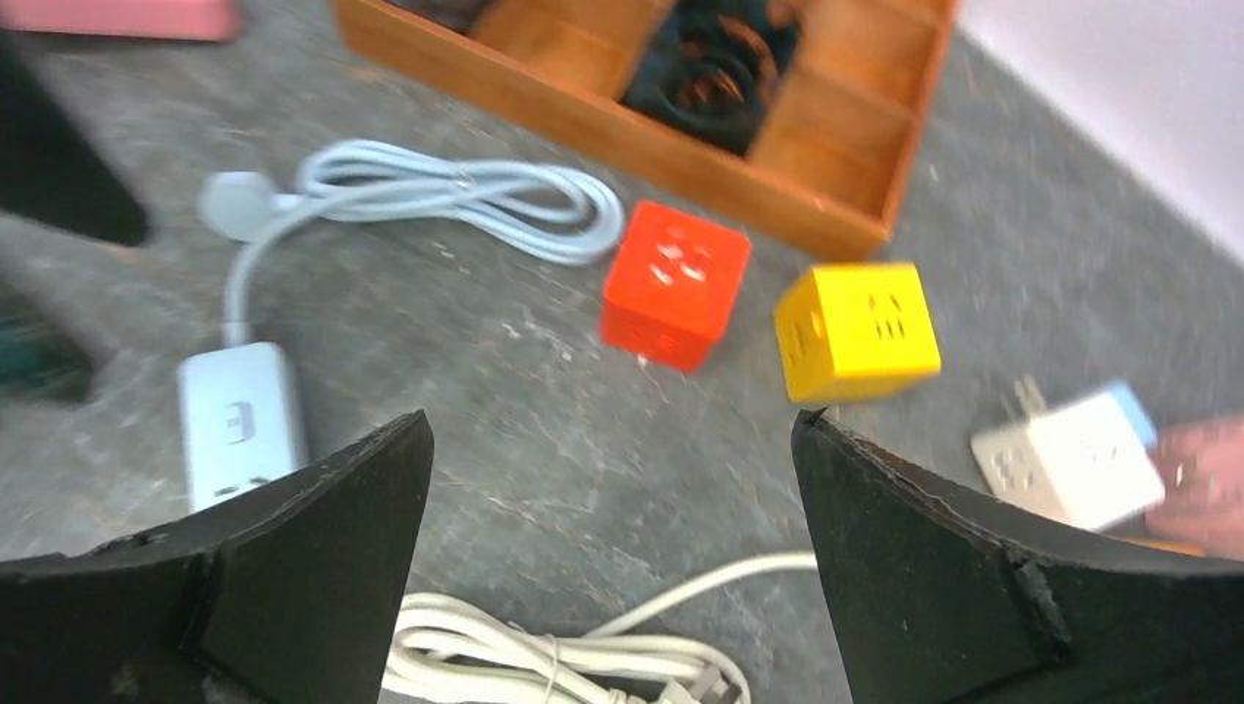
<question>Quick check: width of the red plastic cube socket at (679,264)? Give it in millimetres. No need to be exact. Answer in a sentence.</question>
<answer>Edge to edge, the red plastic cube socket at (679,264) spans 60 mm.</answer>
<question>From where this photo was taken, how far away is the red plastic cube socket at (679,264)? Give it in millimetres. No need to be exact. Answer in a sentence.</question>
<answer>The camera sees the red plastic cube socket at (679,264) at a depth of 312 mm.</answer>
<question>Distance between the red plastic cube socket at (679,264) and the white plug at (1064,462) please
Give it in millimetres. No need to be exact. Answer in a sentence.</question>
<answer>The distance separating the red plastic cube socket at (679,264) and the white plug at (1064,462) is roughly 217 mm.</answer>
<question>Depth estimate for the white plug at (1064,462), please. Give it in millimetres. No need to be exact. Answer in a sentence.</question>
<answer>The z-distance from the camera to the white plug at (1064,462) is 315 mm.</answer>
